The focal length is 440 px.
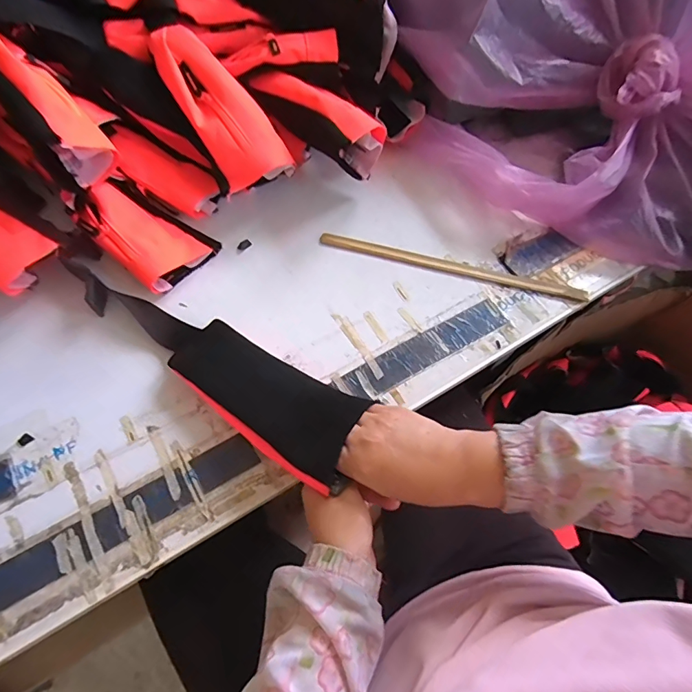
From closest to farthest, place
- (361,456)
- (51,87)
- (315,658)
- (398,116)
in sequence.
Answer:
(315,658)
(361,456)
(51,87)
(398,116)

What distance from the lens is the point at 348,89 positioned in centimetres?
61.3

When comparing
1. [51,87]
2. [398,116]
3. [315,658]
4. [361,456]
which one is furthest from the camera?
[398,116]

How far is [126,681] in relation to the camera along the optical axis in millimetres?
946

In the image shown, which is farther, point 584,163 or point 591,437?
point 584,163

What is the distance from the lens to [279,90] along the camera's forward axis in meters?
0.56

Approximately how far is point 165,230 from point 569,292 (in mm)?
501

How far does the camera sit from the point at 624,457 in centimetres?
29.7

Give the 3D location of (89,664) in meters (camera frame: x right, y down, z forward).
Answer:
(-0.552, 0.687, 0.945)

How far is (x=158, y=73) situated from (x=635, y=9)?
600 mm

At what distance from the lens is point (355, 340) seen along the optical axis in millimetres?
514

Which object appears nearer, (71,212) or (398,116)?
(71,212)

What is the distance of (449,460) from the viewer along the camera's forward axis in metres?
0.34

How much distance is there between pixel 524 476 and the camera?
12.83 inches

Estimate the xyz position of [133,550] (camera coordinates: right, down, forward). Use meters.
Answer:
(-0.197, 0.190, 0.408)

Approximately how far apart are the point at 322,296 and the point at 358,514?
0.27 meters

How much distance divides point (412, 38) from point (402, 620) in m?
0.69

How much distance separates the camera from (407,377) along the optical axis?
494 mm

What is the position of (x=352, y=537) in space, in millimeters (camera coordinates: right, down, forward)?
(5, 156, 356)

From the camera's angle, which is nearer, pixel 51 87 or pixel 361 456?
pixel 361 456

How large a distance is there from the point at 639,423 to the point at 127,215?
0.56m

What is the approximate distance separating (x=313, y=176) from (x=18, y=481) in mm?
499

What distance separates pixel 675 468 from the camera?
294mm
